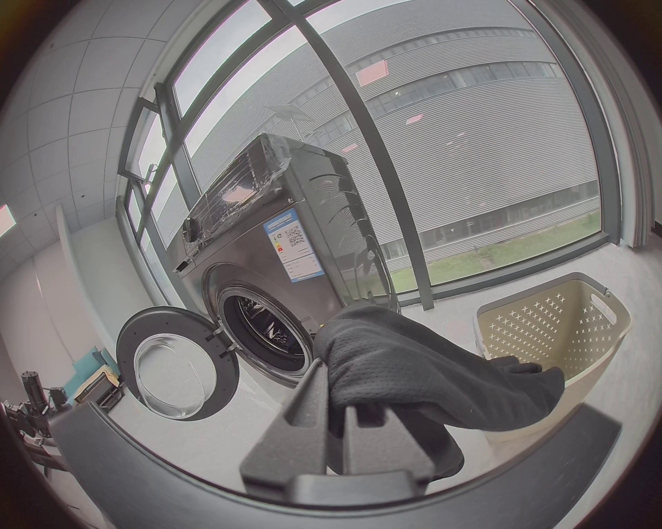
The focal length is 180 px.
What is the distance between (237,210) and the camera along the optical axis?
27.1 centimetres

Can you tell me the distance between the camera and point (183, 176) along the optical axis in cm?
122.9

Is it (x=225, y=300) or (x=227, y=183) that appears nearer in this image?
(x=227, y=183)

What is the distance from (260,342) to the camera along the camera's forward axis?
1.900ft

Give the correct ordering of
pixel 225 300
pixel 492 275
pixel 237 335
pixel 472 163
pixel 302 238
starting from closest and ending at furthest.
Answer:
pixel 302 238 → pixel 225 300 → pixel 237 335 → pixel 472 163 → pixel 492 275

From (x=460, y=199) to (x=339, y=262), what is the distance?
2.861 feet

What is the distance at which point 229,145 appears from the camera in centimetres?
109.2

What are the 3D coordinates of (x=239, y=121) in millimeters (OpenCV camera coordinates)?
(-664, -1033, 990)

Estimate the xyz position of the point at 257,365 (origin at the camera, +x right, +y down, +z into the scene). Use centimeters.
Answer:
(-27.1, 36.9, 56.9)

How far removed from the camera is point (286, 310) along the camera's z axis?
1.190 feet

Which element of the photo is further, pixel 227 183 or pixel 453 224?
pixel 453 224

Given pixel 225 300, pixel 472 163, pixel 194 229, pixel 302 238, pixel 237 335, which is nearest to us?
pixel 302 238

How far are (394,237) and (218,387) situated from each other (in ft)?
3.47

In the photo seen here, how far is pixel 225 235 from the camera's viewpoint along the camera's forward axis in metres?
0.32

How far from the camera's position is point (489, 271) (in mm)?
847

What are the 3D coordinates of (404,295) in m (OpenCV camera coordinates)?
(0.462, 0.199, 1.080)

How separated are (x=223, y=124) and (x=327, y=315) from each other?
1.61 metres

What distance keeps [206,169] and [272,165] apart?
1.60 meters

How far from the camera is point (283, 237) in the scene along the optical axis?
0.888 ft

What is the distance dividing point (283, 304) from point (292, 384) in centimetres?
36.1

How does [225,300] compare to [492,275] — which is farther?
[492,275]

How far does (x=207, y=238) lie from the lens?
1.108 feet

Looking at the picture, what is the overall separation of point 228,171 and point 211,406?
759 mm
